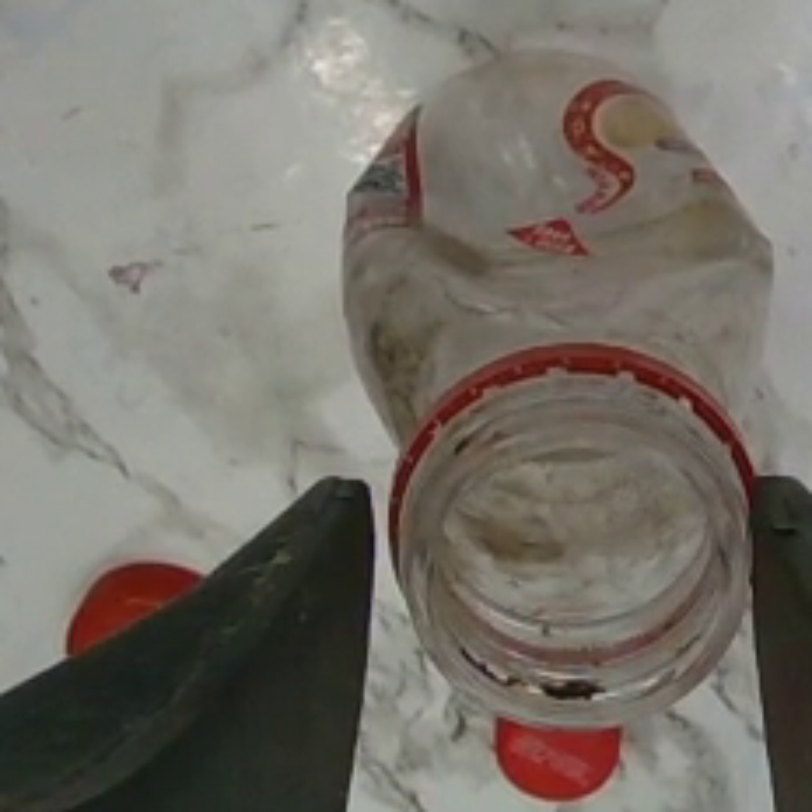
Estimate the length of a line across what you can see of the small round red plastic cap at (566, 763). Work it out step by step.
Actual size ≈ 2.7 cm
Endpoints: (497, 759), (612, 766)
Size in pixels = √((612 - 497)² + (766 - 759)²) = 115 px
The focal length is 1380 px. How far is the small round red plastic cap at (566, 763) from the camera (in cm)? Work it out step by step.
Depth = focal length × actual size / size in pixels = 1380 × 2.7 / 115 = 32.4 cm
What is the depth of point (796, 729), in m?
0.109
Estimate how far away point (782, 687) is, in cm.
11.9
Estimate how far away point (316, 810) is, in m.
0.119
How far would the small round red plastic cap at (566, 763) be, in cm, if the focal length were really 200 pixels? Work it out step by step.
Depth = focal length × actual size / size in pixels = 200 × 2.7 / 115 = 4.7 cm
